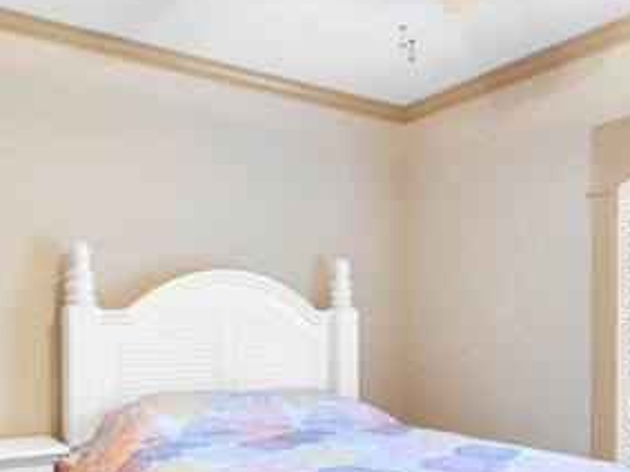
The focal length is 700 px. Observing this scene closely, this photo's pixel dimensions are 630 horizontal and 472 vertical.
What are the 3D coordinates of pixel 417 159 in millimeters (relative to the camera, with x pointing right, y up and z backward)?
(572, 413, -3975)

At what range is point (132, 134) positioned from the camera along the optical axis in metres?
3.12

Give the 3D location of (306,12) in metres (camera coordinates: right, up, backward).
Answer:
(-0.03, 0.86, -2.87)

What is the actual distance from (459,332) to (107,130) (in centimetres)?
194

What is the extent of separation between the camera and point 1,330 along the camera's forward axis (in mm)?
2705

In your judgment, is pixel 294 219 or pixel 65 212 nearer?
pixel 65 212

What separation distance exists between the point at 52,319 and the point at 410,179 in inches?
82.6

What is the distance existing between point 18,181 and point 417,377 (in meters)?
2.23

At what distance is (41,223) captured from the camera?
9.33ft

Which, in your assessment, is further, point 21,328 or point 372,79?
point 372,79

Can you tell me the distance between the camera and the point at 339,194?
3739mm

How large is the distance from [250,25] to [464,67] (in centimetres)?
107

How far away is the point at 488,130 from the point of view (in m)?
3.52

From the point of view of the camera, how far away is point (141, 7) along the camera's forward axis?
2837 mm

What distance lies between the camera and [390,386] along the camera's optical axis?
3813mm

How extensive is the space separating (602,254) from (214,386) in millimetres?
1746

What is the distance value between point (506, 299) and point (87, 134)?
203cm

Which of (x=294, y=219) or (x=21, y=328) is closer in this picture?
(x=21, y=328)

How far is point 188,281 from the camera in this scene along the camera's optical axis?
3.05 meters

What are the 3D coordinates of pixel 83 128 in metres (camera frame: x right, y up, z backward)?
(-0.96, 0.44, -2.99)

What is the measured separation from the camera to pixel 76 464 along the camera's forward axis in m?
2.53
